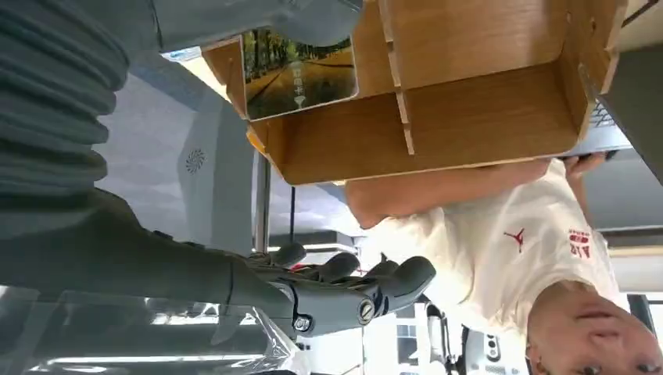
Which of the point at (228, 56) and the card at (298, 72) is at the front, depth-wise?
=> The card at (298, 72).
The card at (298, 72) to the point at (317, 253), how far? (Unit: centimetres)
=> Roughly 552.8 cm.
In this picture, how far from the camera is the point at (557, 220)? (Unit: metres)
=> Roughly 0.645 m.
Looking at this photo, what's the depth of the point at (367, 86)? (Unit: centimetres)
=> Roughly 25.6 cm.
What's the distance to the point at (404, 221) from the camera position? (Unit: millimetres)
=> Roughly 638 mm.
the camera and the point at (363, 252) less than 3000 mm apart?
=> No.
